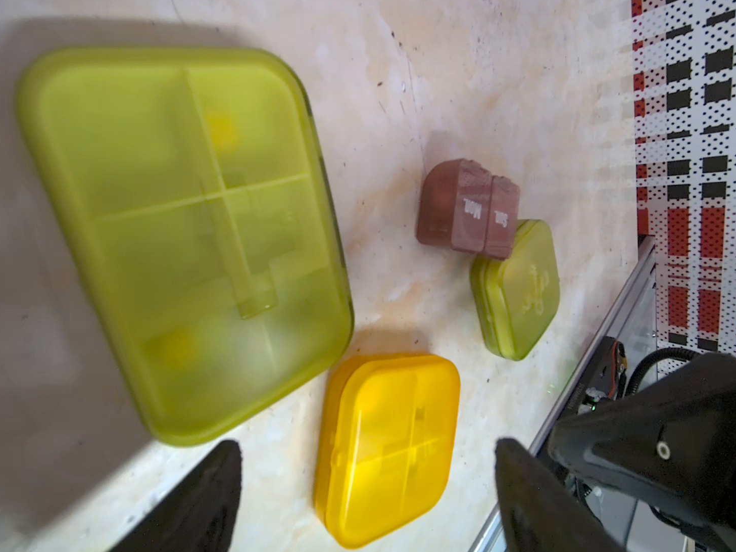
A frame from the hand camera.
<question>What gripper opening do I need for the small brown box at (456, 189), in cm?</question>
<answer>Roughly 3.3 cm.</answer>
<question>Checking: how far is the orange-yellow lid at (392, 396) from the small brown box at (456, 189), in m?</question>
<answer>Roughly 0.089 m.</answer>
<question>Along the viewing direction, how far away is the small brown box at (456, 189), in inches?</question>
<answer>Roughly 6.0 in.</answer>
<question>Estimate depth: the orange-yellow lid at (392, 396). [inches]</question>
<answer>Roughly 5.7 in.</answer>
